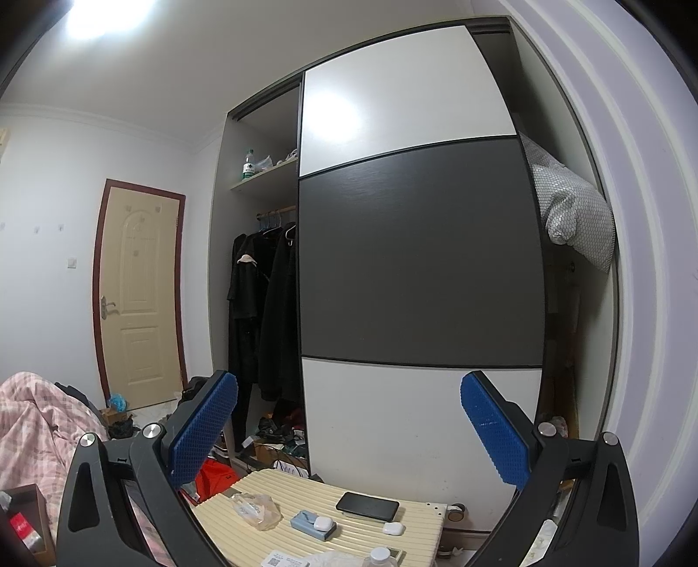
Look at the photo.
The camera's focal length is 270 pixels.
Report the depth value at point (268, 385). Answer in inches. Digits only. 36.2
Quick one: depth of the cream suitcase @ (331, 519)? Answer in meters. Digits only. 0.478
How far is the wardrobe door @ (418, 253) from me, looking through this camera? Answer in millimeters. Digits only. 604
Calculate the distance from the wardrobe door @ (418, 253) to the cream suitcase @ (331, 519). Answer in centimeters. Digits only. 66.9
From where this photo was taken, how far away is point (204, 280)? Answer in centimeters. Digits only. 188.7
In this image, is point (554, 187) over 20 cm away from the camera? Yep.
